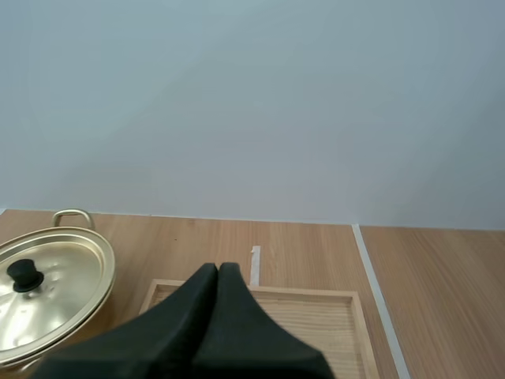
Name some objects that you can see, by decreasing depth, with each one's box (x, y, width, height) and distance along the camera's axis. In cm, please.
wooden tray: [140, 280, 240, 99], 35.9 cm
gold metal pot: [0, 209, 115, 160], 32.4 cm

